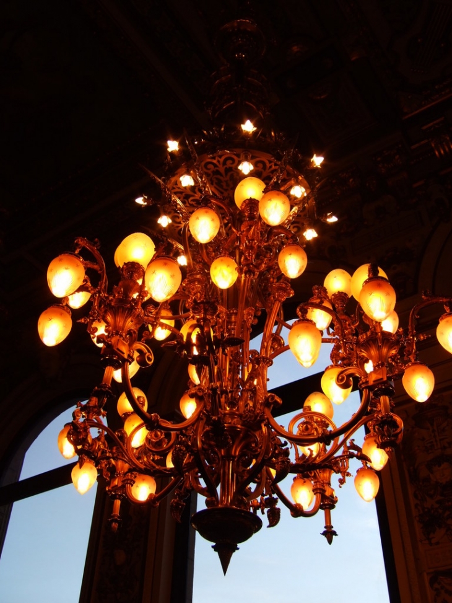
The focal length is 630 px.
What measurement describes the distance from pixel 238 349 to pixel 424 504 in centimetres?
167

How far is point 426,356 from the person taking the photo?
4.48 m

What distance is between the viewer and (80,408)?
286cm

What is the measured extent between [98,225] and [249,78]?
10.2 ft

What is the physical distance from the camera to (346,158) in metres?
5.82

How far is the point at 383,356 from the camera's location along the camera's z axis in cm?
280

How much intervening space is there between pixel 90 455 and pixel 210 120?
7.70 feet

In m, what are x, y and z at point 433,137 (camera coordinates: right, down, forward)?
(1.79, -1.41, 5.39)

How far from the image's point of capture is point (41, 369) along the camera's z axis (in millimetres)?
6570

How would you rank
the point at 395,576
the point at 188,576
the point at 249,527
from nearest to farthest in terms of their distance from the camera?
the point at 249,527
the point at 395,576
the point at 188,576

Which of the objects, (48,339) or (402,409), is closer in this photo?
(48,339)

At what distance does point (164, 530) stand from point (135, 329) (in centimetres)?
247

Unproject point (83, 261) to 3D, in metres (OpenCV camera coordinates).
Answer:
(-0.73, -0.20, 3.21)

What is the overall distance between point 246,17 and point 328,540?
3.34 meters

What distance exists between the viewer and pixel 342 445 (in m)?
2.97

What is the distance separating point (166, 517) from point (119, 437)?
2.06 meters

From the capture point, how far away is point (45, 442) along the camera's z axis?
21.9 feet

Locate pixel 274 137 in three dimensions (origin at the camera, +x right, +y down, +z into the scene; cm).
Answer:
(30, -101, 388)

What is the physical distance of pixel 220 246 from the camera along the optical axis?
365cm

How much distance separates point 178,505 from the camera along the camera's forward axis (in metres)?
2.86

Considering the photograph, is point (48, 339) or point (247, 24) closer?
point (48, 339)

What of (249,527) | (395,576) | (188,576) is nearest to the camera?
(249,527)
